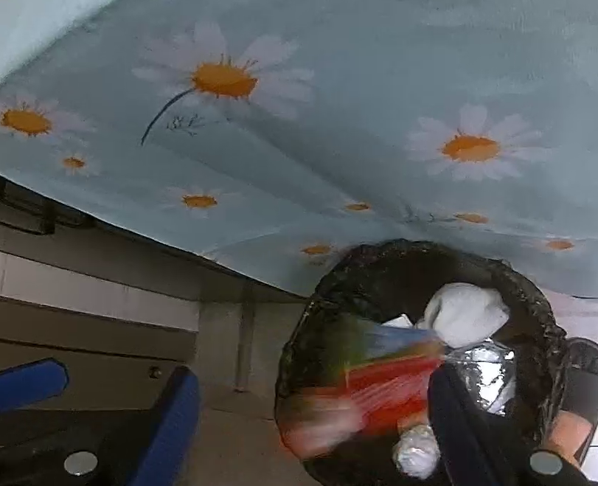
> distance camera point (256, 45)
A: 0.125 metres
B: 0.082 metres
A
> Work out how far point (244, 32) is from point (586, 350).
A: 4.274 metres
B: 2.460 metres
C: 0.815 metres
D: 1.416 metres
C
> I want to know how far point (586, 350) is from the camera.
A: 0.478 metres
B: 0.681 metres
B
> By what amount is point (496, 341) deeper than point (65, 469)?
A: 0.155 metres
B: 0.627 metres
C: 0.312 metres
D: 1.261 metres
C
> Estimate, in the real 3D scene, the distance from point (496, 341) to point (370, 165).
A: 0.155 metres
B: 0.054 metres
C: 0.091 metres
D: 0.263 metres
D
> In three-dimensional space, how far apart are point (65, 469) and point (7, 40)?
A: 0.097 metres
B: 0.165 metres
B
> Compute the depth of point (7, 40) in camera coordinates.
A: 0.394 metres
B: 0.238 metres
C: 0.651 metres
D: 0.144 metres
D
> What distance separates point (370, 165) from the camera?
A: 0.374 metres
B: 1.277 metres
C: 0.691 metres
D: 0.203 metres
D
